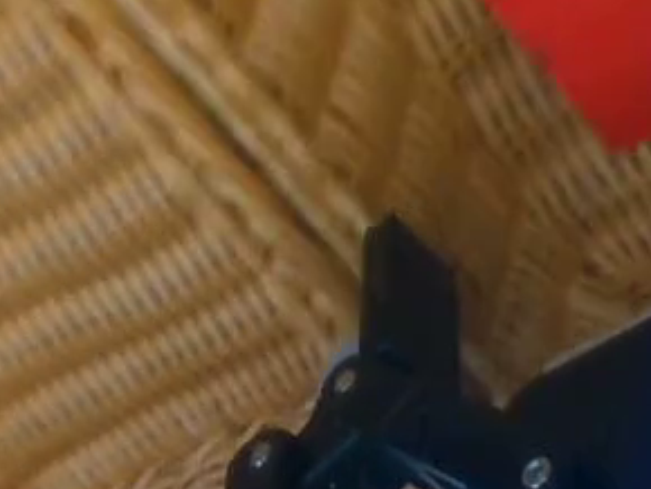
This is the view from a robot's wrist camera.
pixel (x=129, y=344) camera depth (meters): 0.410
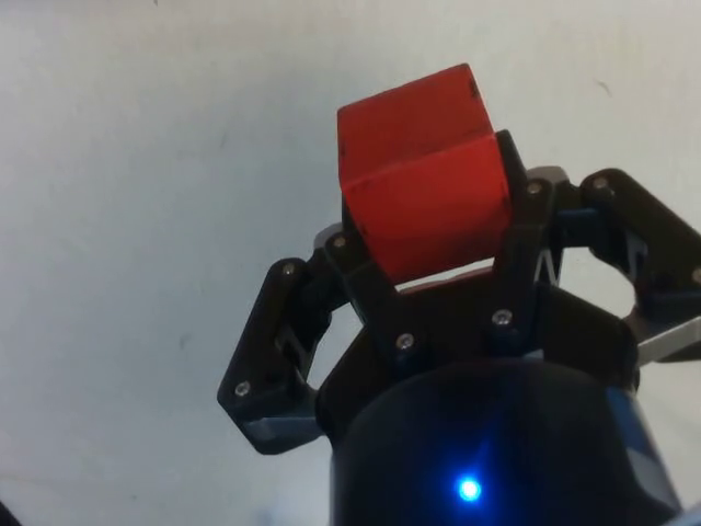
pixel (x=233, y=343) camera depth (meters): 0.514
